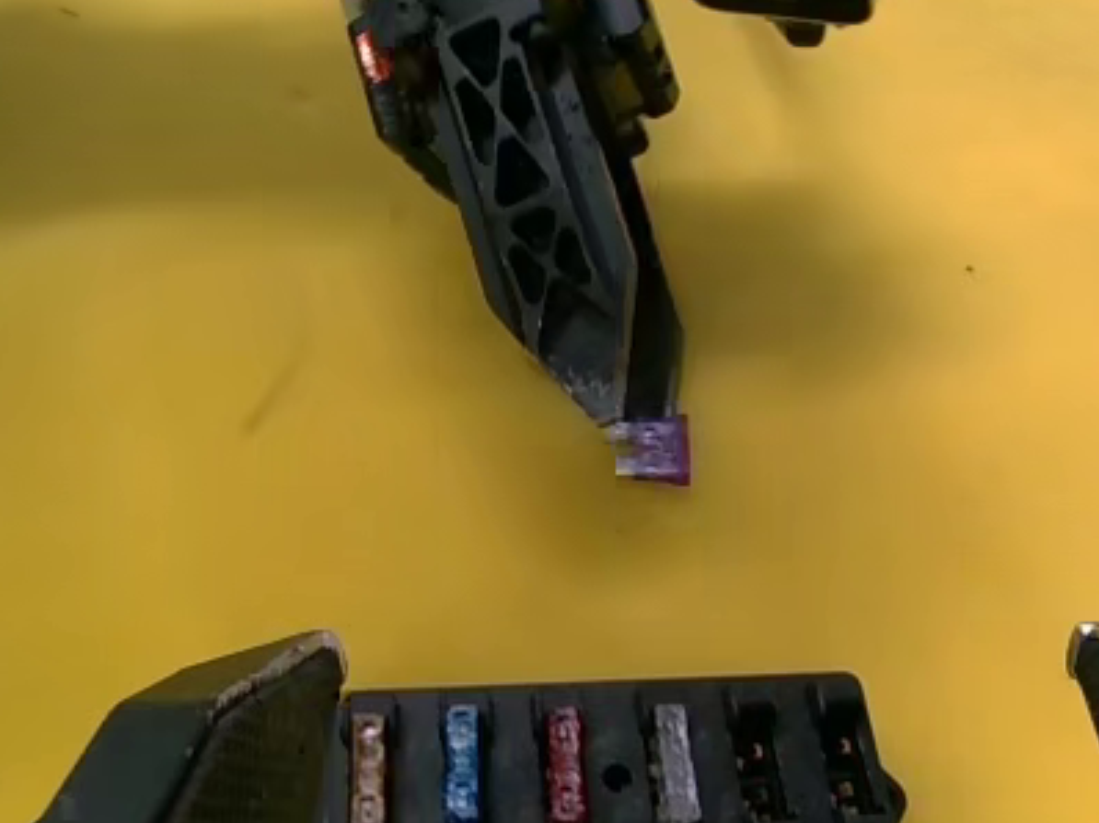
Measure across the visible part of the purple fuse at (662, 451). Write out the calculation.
Real size ≈ 1.5 cm
Endpoints: (617, 457), (688, 449)
Size in pixels = √((688 - 617)² + (457 - 449)²) = 71 px
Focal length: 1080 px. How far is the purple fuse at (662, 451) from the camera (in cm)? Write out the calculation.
Distance = focal length × real size / size in pixels = 1080 × 1.5 / 71 = 22.8 cm
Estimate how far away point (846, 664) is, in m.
0.213
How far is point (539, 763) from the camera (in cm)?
16.8
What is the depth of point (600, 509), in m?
0.222
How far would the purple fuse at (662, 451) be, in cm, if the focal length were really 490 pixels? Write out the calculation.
Distance = focal length × real size / size in pixels = 490 × 1.5 / 71 = 10.4 cm
